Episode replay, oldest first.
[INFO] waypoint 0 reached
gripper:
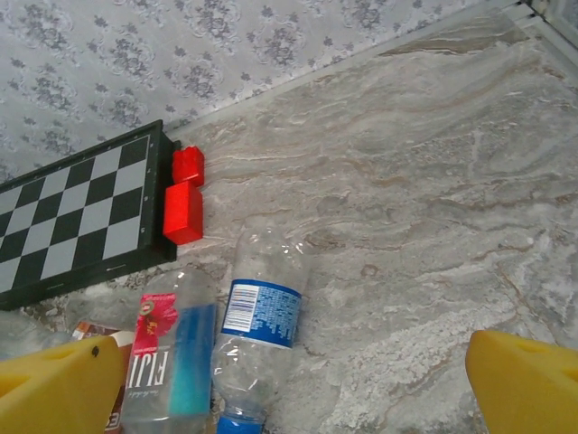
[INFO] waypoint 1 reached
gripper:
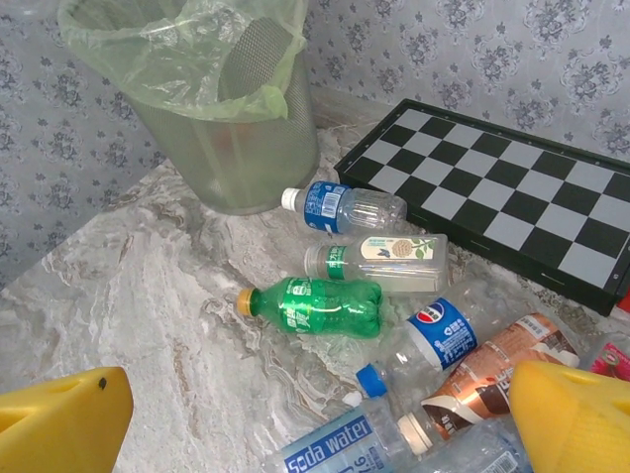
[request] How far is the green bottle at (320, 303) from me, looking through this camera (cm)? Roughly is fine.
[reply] About 40 cm.
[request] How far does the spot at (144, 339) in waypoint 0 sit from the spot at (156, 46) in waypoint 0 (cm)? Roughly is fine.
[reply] About 34 cm.
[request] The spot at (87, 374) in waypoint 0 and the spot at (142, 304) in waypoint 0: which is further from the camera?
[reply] The spot at (142, 304) in waypoint 0.
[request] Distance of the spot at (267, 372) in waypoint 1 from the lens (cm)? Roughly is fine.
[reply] About 42 cm.
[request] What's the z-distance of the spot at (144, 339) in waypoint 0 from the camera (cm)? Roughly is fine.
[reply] About 27 cm.
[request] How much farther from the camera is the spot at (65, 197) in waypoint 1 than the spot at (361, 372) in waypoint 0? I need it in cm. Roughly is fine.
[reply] 39 cm.
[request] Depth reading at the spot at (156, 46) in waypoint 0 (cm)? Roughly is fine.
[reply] About 42 cm.
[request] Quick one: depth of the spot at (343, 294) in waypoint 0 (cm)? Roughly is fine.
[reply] About 30 cm.
